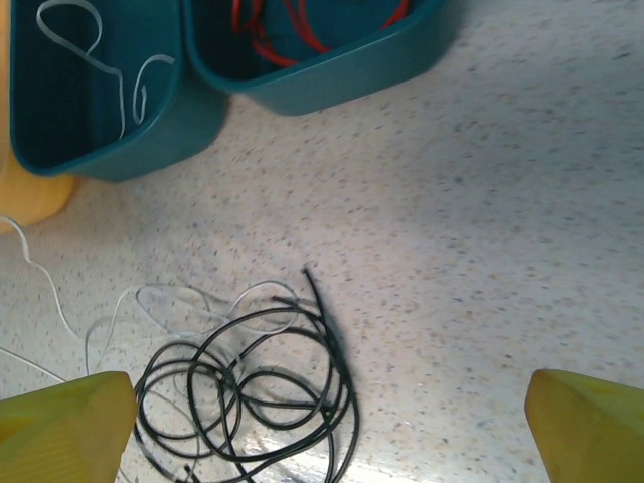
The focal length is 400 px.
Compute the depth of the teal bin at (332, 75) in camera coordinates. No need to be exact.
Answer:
21 centimeters
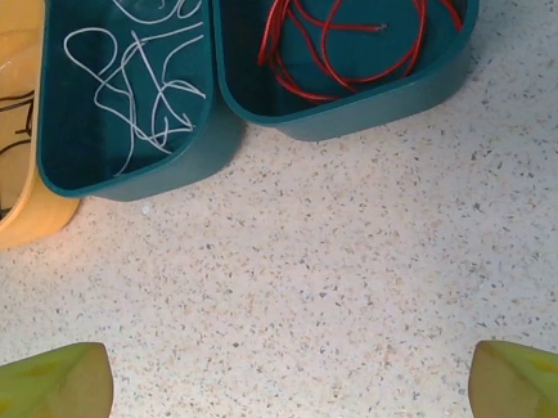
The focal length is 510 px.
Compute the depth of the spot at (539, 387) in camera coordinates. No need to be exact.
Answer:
7 centimeters
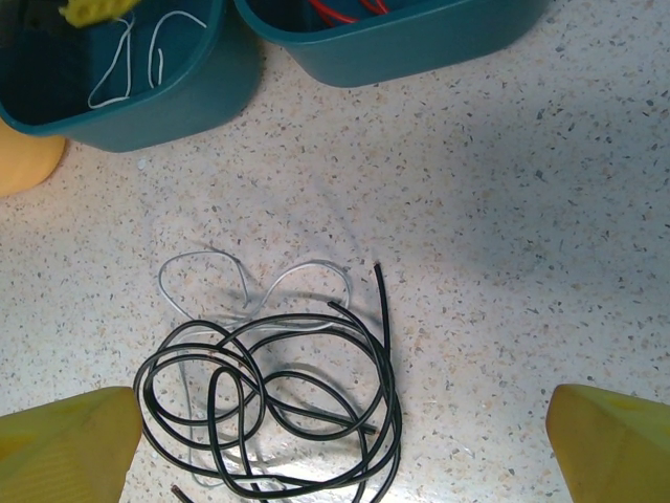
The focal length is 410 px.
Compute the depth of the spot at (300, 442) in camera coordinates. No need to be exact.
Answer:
22 centimeters
